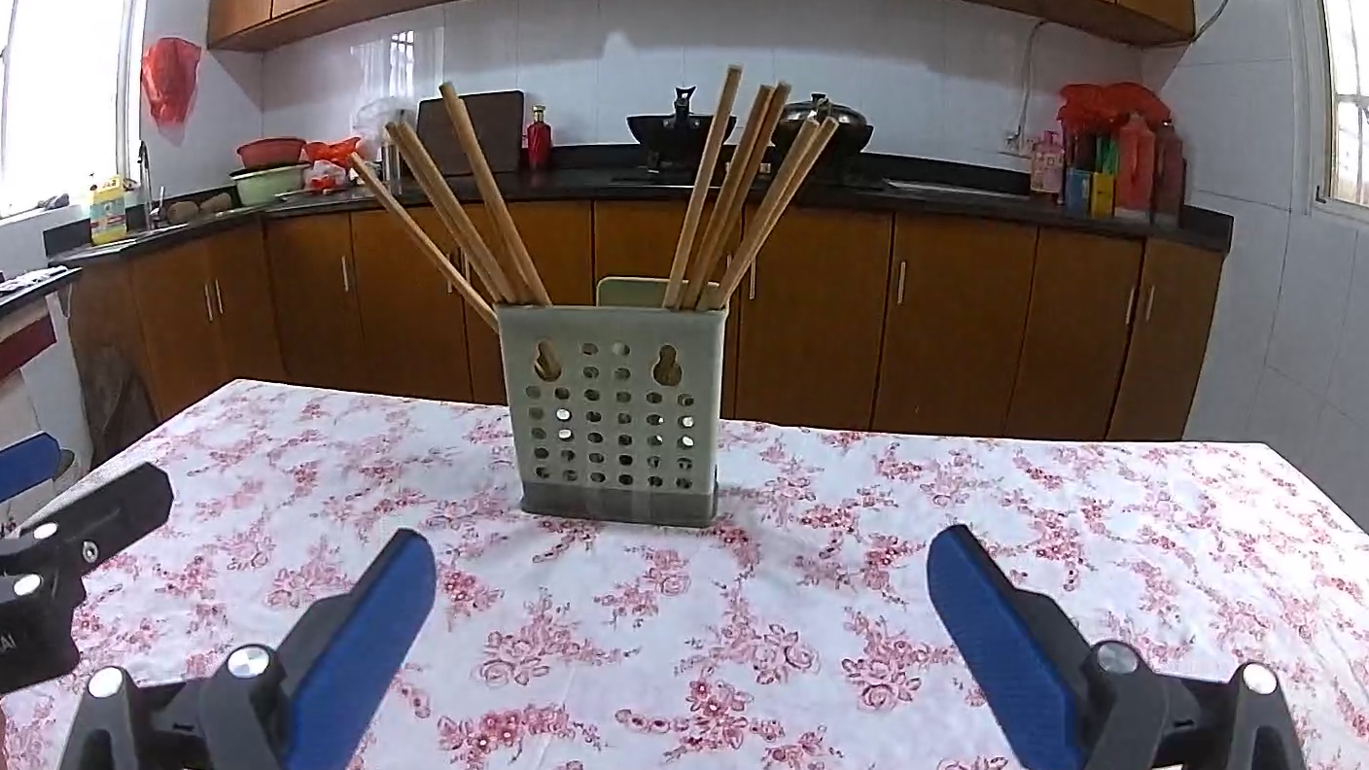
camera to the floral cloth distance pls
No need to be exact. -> 21 cm
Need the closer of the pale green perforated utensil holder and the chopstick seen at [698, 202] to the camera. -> the chopstick
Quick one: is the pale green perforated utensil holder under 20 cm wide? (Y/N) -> Y
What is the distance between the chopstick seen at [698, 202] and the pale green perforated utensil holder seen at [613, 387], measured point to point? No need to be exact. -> 12 cm
